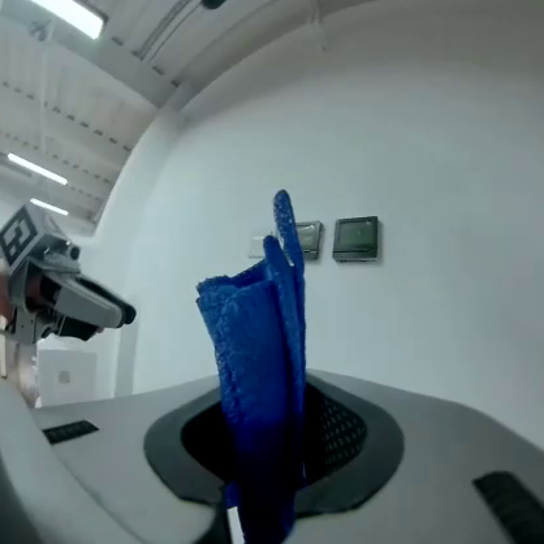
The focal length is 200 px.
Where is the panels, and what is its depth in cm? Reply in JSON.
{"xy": [358, 240], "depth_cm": 36.0}
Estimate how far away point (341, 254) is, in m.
0.372
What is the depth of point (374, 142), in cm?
40.6
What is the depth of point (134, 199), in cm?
132.4
